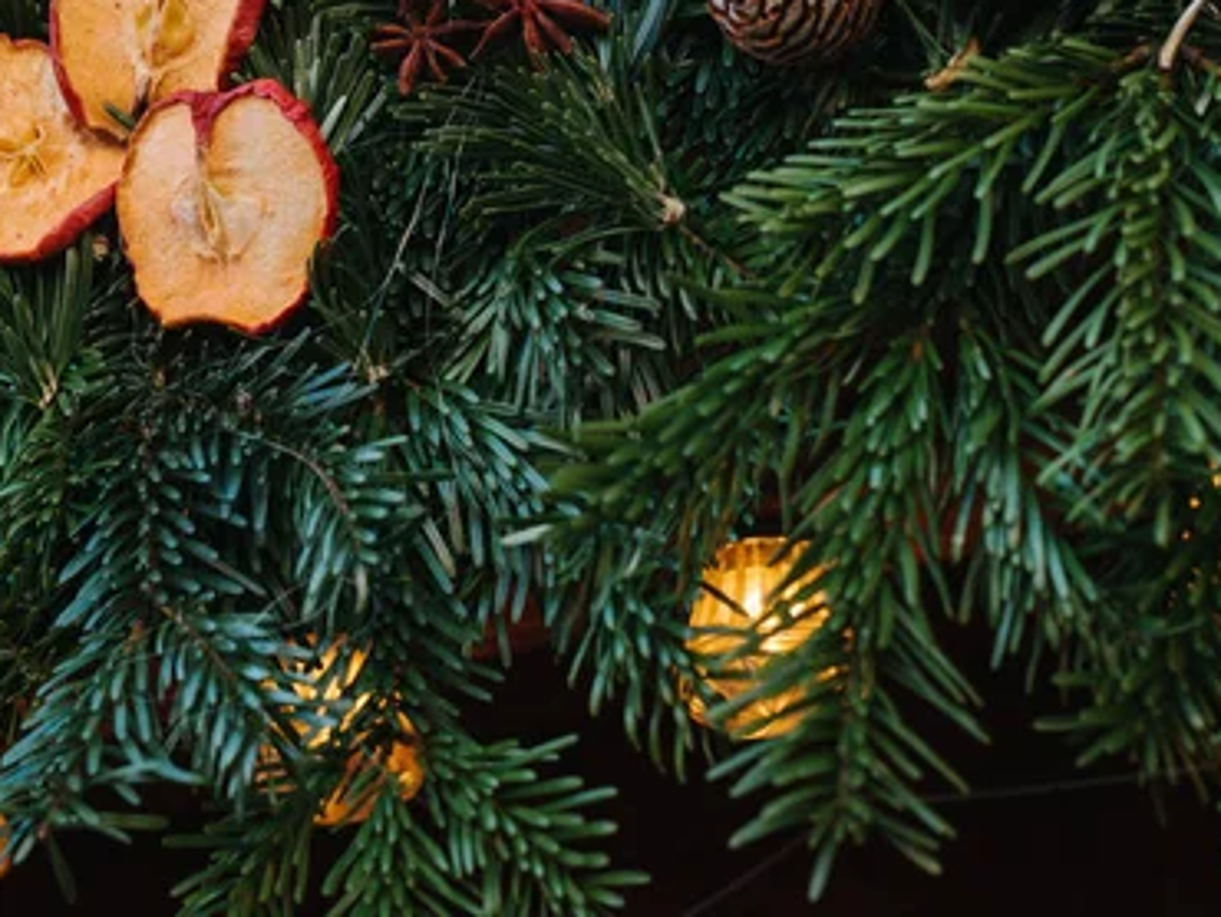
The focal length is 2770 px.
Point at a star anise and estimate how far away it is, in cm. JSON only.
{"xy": [542, 11], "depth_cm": 64.5}
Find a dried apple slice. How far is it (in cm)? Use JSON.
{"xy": [226, 206], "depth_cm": 63.9}
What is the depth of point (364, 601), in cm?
59.9
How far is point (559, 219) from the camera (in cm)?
63.4
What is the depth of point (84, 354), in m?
0.640
